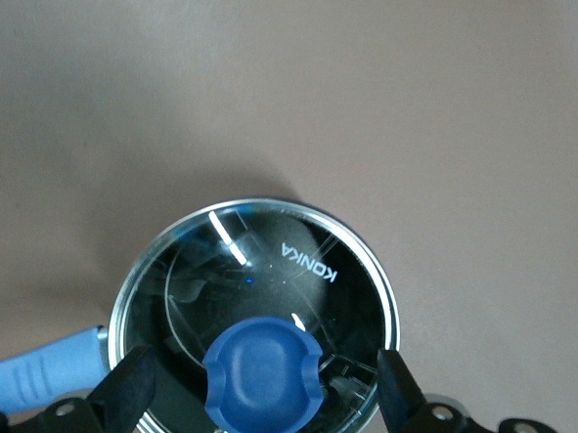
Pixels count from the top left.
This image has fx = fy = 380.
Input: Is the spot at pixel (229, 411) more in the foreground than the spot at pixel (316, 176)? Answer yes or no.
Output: yes
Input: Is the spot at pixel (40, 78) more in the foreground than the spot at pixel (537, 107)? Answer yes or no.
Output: yes
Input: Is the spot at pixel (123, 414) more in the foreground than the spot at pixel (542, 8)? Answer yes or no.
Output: yes
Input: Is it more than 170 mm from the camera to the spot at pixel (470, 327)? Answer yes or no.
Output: yes
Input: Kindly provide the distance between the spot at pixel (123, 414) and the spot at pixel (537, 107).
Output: That's roughly 368 mm.
